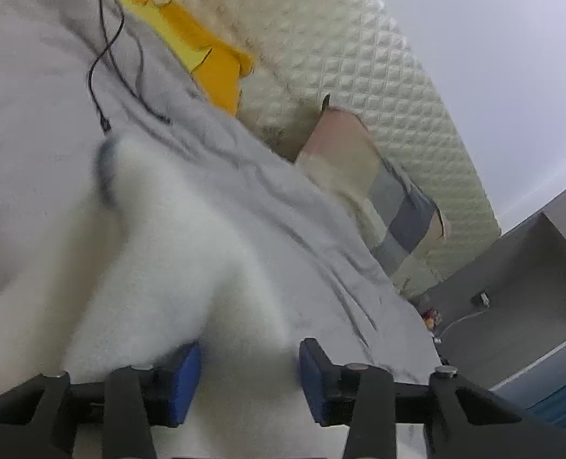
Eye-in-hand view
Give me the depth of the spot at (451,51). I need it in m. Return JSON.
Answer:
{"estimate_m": 1.137}
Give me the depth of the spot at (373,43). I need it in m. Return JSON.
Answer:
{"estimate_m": 1.027}
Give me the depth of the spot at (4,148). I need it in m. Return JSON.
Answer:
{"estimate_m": 0.256}
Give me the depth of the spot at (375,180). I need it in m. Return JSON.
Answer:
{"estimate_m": 1.127}
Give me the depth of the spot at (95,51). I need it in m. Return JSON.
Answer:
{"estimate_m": 0.478}
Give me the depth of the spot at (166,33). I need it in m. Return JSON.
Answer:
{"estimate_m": 0.666}
